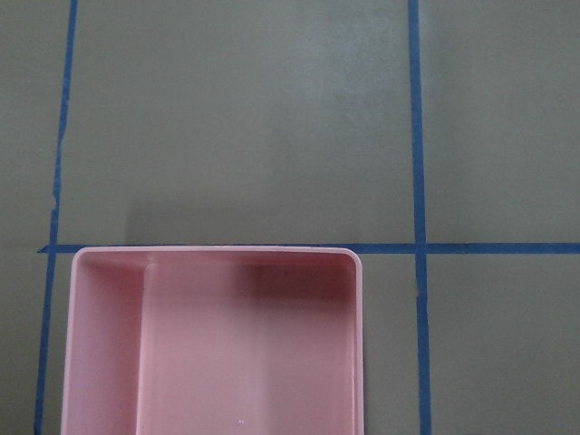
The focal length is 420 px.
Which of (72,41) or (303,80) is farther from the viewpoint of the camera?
(72,41)

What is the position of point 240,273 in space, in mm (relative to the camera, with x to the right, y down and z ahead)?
(-52, 59, 435)

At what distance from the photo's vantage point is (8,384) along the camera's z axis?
0.47m

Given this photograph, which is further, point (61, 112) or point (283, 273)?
point (61, 112)

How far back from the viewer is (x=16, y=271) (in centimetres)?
48.6

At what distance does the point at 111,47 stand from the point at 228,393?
0.42 meters

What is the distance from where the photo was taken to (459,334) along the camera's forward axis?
0.39m

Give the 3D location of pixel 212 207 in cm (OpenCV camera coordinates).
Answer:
(-8.5, -1.0, 45.3)

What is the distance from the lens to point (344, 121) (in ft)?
1.44

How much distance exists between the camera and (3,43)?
1.745 feet

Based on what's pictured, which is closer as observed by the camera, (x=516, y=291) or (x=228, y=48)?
(x=516, y=291)

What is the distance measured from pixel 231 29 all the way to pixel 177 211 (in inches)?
8.51

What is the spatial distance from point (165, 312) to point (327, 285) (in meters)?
0.17

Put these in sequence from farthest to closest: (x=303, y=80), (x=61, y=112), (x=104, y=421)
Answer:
1. (x=61, y=112)
2. (x=303, y=80)
3. (x=104, y=421)

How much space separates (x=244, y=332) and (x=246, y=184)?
154 mm

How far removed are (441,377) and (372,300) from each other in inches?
3.69

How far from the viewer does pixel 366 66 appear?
0.44 metres

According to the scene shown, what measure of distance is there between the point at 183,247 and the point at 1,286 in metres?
0.29

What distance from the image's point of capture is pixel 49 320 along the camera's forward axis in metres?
0.47

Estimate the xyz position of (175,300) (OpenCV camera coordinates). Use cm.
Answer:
(-12.3, 8.9, 44.4)

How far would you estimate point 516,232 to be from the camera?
0.40 m

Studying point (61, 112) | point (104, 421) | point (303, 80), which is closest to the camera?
point (104, 421)

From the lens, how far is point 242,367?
0.42m
